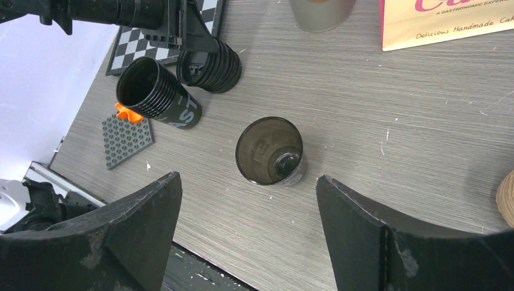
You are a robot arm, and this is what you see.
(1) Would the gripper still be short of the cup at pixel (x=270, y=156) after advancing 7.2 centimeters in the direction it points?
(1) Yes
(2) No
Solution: 1
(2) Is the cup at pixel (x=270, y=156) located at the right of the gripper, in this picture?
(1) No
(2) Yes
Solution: 2
